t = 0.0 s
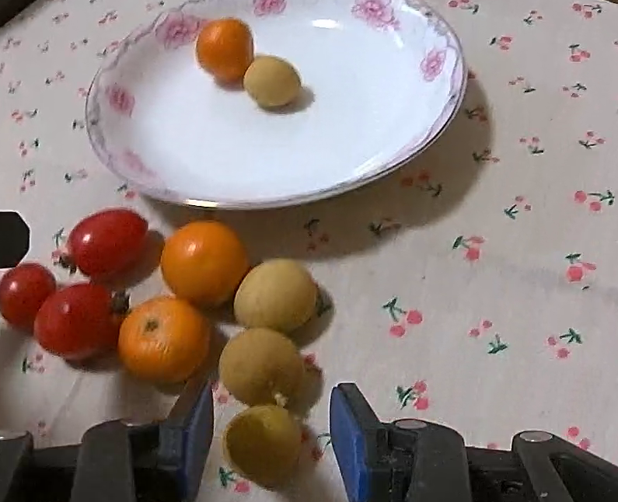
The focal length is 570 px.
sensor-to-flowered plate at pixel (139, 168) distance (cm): 25.3
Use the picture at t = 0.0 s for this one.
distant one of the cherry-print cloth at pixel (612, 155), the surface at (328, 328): cherry-print cloth at pixel (612, 155)
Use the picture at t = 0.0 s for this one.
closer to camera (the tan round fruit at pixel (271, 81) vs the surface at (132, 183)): surface at (132, 183)
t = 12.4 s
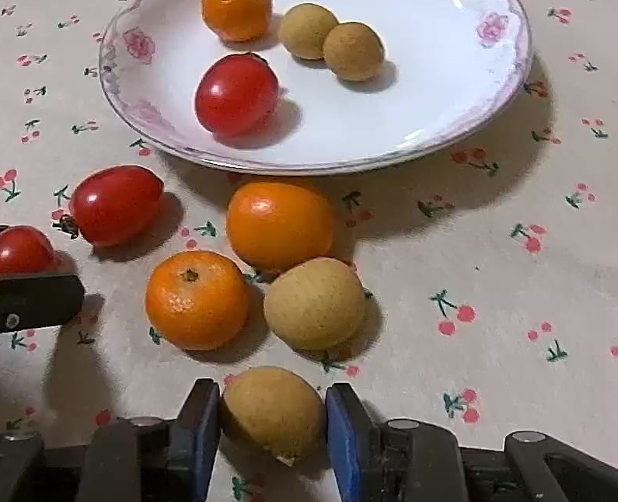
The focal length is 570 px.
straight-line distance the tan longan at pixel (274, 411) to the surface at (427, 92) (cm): 15.9
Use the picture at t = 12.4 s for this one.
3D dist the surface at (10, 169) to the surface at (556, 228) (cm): 23.7
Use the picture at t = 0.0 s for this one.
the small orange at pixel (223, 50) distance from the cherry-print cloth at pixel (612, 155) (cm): 20.5
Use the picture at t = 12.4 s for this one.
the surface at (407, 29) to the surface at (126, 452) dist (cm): 23.9
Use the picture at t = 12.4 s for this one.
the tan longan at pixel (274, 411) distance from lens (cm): 13.4
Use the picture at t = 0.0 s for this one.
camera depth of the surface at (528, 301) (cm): 21.6
